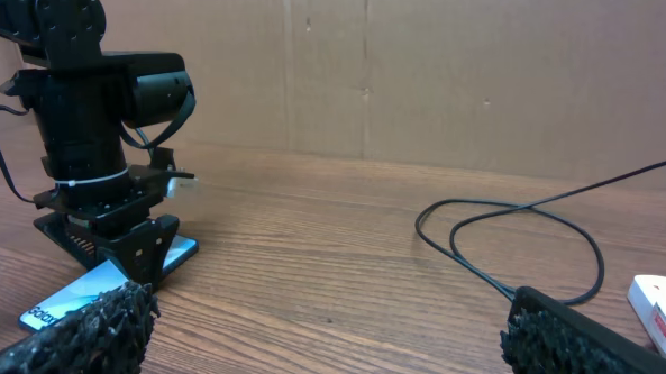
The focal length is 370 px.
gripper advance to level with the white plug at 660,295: 16.8 cm
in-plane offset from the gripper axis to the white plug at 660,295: 27.9 cm right, then 15.6 cm down
